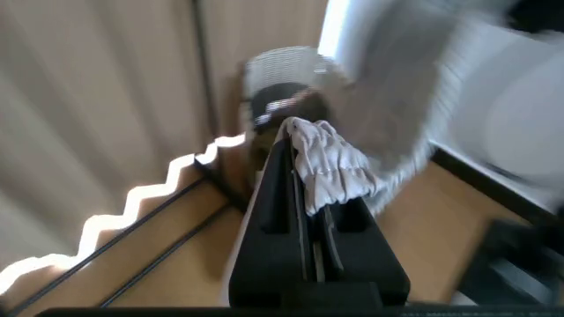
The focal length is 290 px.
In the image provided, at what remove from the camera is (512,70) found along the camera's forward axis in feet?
3.087

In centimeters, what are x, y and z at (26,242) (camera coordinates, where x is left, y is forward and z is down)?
(68.8, 77.9, 23.8)

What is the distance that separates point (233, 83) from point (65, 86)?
1.744 ft

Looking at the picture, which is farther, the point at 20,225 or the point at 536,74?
the point at 536,74

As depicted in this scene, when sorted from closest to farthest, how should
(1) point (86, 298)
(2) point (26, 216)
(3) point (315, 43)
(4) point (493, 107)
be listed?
(2) point (26, 216)
(1) point (86, 298)
(4) point (493, 107)
(3) point (315, 43)

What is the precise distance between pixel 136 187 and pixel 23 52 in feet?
1.777

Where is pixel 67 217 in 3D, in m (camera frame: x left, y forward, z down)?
(0.645, 0.869, 0.189)

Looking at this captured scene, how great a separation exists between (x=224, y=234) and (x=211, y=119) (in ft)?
1.413

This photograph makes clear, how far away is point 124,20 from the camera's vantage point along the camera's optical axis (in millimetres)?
676

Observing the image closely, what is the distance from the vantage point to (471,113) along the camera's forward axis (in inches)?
43.25

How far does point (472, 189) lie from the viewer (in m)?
1.240

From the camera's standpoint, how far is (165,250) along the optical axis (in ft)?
3.185

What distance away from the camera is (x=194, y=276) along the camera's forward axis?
0.926m

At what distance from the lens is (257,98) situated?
1.031 m

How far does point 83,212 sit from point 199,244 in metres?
0.380

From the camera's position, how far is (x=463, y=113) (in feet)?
3.672

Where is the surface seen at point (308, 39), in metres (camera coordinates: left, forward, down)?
(-0.135, 1.292, -0.528)

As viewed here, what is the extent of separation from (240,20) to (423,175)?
0.990 metres

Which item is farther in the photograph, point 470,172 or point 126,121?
point 470,172

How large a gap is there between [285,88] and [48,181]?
0.803 meters

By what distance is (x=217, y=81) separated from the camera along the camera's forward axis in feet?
3.313

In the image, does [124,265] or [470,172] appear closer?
[124,265]

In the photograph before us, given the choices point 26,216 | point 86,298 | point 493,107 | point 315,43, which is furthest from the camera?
point 315,43
